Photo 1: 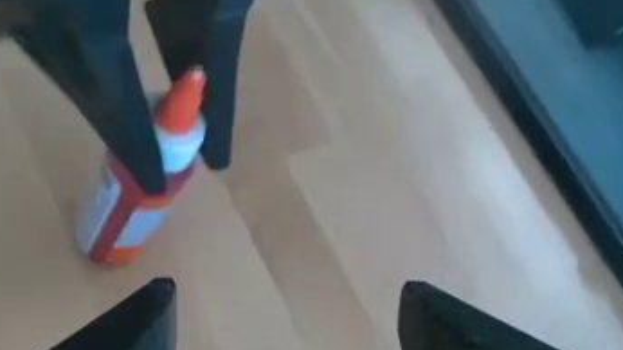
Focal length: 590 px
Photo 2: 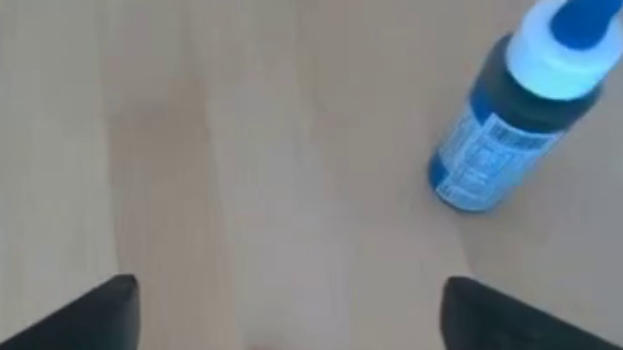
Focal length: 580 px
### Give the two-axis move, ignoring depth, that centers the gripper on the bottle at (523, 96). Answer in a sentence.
To point right at the bottle at (523, 96), I need to shift 7.6 centimetres to the right and 3.0 centimetres up.

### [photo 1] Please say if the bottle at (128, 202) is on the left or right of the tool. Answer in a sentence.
The lateral correction needed for the bottle at (128, 202) is to the left.

